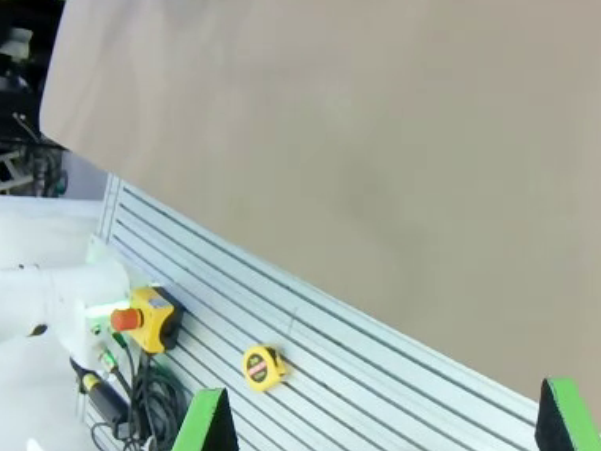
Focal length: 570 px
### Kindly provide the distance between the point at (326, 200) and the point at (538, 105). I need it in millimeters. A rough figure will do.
I get 210mm.

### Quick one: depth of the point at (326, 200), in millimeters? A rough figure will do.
I'd say 521mm.

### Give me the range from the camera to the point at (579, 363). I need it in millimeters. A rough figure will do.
Close to 363mm.

